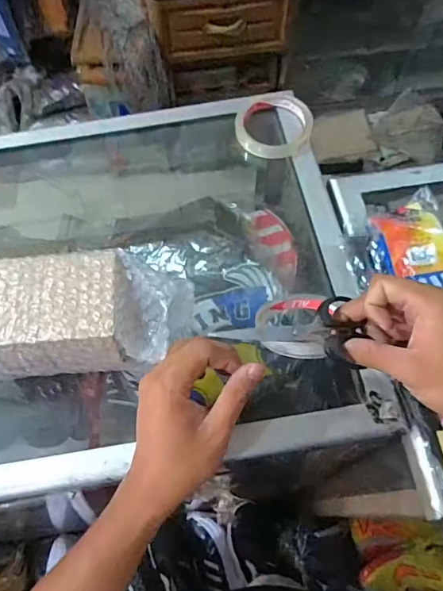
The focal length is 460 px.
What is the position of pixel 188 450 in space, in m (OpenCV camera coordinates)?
(-0.025, 0.118, 0.341)

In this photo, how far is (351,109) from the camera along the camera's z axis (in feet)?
6.065

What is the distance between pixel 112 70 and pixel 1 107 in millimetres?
581

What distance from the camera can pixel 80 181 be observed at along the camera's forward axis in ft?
7.213

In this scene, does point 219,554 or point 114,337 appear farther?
point 219,554

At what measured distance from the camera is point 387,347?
0.360m

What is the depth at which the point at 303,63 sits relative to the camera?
1.781m

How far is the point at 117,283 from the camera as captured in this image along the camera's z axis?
1.272ft

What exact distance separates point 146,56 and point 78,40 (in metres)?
0.273

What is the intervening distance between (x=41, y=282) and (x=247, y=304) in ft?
0.807

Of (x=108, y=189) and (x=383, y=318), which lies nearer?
(x=383, y=318)

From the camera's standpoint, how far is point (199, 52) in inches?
58.35

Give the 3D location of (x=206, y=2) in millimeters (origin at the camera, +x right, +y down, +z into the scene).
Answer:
(-47, -833, 1355)

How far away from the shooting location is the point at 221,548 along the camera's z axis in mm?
999

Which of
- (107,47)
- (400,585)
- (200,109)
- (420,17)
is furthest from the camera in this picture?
(420,17)

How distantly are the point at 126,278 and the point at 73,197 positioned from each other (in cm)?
199.1

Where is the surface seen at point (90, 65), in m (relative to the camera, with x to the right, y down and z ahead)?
(-0.397, -0.693, 1.411)

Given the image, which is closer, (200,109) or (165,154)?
(200,109)

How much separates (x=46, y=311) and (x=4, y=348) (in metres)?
0.046

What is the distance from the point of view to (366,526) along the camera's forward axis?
0.950m

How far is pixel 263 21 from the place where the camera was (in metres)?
1.411

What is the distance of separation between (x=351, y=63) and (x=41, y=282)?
5.816 ft

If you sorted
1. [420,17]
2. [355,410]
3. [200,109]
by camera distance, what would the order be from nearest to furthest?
[355,410] < [200,109] < [420,17]
